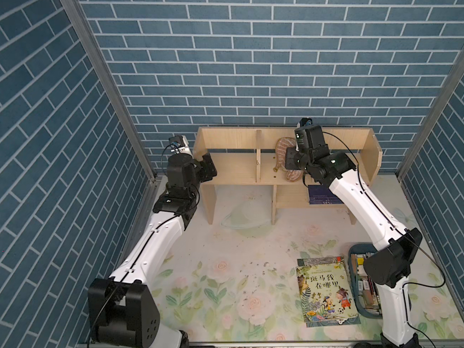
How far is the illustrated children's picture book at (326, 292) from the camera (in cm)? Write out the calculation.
Actual span ≈ 17.8 cm
Opposite edges: (300, 297), (353, 288)
Span in pixels = √((353 - 300)² + (297 - 288)²) = 54 px
Focal length ≈ 260 px
Depth = focal length × actual span / span in pixels = 260 × 17.8 / 54 = 85.7 cm
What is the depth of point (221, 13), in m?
0.768
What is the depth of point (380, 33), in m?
0.811
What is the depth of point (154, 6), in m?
0.756
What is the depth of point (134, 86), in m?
0.935
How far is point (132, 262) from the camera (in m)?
0.466
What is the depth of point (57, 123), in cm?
70.7
